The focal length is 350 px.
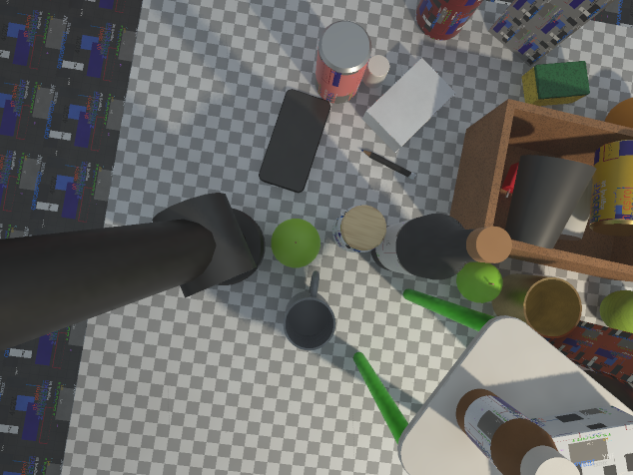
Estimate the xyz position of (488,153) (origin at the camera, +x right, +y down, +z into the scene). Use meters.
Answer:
(0.246, -0.121, 0.504)

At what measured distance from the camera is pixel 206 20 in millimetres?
583

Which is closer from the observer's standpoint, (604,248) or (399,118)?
(399,118)

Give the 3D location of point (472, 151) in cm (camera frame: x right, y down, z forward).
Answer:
(24.7, -13.6, 55.7)

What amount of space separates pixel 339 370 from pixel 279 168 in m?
0.344

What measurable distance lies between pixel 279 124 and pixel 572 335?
55.1 cm

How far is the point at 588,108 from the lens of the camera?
0.615 m

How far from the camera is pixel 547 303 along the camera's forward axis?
1.902ft

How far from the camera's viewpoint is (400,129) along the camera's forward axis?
1.825 ft

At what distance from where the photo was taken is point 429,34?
591 millimetres

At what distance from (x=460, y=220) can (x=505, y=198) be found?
11.5 centimetres

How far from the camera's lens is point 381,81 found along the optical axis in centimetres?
57.5

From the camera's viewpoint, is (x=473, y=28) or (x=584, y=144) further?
(x=473, y=28)

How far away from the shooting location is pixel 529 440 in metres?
0.232

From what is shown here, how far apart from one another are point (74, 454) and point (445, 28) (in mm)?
890

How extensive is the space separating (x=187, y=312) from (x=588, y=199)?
0.641m

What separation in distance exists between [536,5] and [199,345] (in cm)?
72.6

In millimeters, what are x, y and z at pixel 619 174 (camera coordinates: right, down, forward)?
(406, -85, 472)

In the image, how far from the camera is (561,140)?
1.785 ft

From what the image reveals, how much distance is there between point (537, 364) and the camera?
30.9 cm
